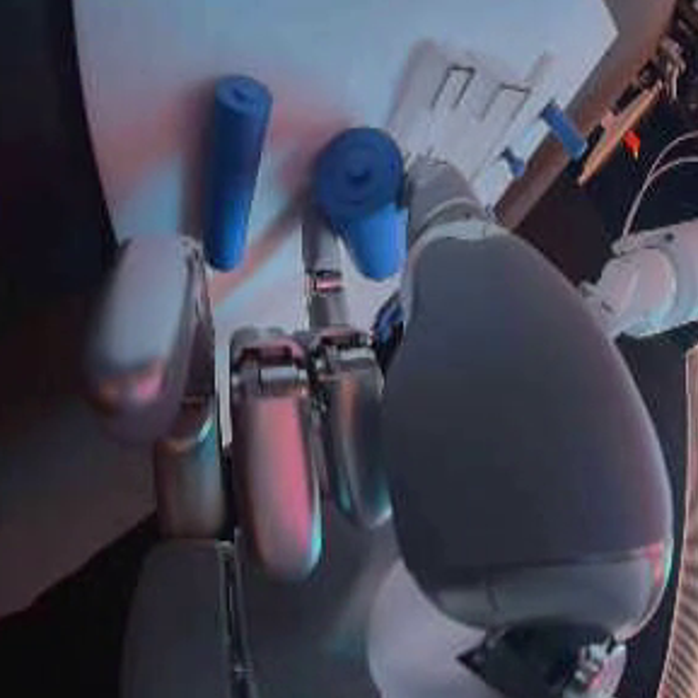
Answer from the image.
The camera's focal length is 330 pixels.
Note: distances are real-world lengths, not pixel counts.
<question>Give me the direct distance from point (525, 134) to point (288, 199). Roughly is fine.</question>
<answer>222 mm.</answer>
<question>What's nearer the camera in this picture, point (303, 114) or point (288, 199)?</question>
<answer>Point (303, 114).</answer>
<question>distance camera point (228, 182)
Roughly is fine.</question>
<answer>79 mm.</answer>
